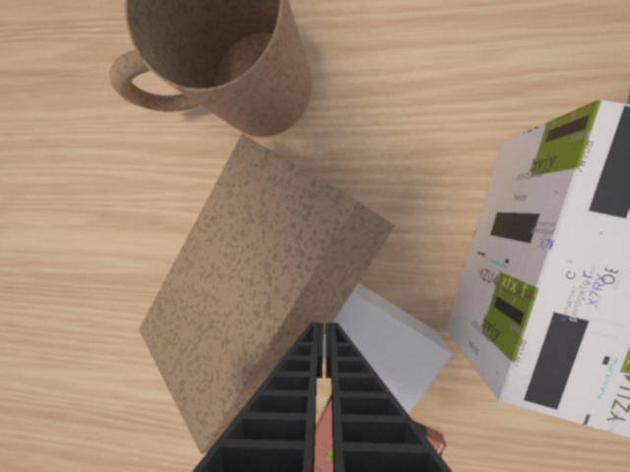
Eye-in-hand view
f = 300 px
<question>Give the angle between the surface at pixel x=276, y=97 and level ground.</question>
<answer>90 degrees</answer>
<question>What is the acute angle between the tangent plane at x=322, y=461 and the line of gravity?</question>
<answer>90 degrees</answer>
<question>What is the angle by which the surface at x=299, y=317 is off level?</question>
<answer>60 degrees</answer>
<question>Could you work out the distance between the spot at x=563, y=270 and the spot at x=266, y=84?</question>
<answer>153 millimeters</answer>
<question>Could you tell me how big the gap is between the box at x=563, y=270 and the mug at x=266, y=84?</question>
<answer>129 millimeters</answer>
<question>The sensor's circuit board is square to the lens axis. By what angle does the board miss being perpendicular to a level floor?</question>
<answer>81 degrees</answer>
